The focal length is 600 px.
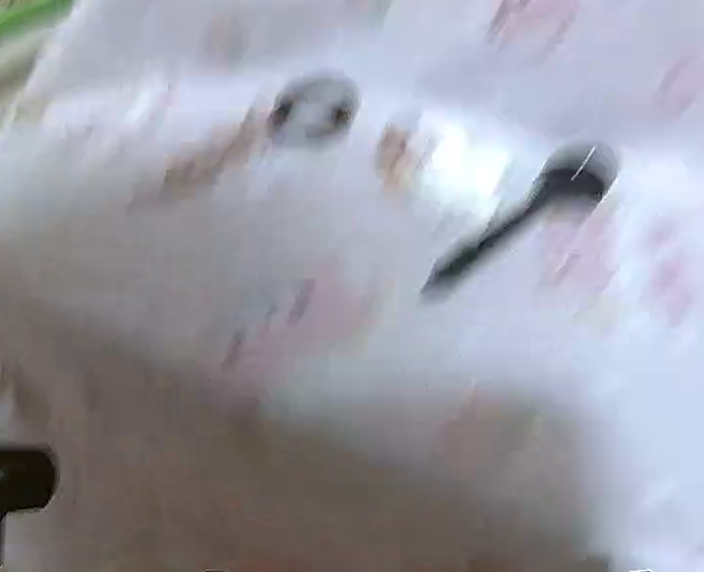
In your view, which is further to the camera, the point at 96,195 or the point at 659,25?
the point at 96,195

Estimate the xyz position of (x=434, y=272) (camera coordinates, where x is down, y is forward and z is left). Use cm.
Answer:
(-0.5, 20.6, -2.8)

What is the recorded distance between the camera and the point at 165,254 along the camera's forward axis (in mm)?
221

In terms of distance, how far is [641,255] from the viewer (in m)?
0.214

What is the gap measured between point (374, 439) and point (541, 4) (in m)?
0.204

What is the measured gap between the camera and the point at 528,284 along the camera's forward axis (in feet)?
0.657

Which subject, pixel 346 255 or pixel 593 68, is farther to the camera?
pixel 593 68

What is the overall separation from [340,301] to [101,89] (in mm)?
241

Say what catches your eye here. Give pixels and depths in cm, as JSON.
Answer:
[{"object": "cloth", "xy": [528, 348], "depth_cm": 17.7}, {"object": "spoon", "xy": [542, 198], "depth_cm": 23.8}]

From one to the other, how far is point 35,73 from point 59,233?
0.162m

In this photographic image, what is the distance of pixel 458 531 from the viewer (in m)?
0.149

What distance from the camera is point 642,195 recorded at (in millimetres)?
245

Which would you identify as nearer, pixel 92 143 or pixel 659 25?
pixel 659 25

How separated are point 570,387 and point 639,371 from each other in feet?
0.084

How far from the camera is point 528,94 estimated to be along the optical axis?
26.1cm

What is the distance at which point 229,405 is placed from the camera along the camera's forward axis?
169 millimetres

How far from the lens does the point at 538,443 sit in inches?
5.93

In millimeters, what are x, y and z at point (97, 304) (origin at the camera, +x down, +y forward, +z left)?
(3, 203, 91)
